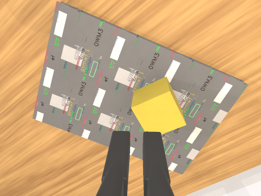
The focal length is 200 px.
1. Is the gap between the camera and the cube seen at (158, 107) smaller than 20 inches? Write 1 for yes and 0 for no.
1
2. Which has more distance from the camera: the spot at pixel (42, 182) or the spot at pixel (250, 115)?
The spot at pixel (42, 182).
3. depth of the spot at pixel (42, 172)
Around 12.5 inches.
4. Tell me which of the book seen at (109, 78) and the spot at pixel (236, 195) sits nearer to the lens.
The book seen at (109, 78).
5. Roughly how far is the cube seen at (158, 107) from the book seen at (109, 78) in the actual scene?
Around 2.7 inches.
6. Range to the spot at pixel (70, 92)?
Around 9.4 inches.
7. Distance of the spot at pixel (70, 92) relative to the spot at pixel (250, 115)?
Around 8.8 inches.
